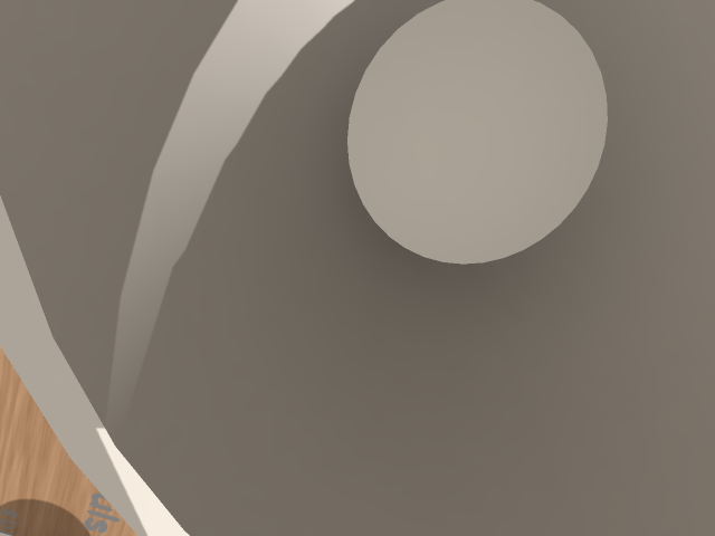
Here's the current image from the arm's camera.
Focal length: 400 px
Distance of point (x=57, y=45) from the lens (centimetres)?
Point (x=57, y=45) sits about 2.0 centimetres away.
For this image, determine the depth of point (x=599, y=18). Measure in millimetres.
Roughly 77 millimetres from the viewpoint.
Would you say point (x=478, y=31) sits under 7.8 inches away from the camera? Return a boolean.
true
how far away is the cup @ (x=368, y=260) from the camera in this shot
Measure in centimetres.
Somewhere near 7.9 centimetres.
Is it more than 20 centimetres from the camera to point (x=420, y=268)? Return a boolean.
false
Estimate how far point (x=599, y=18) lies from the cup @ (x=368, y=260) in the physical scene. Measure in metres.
Close to 0.064 metres.
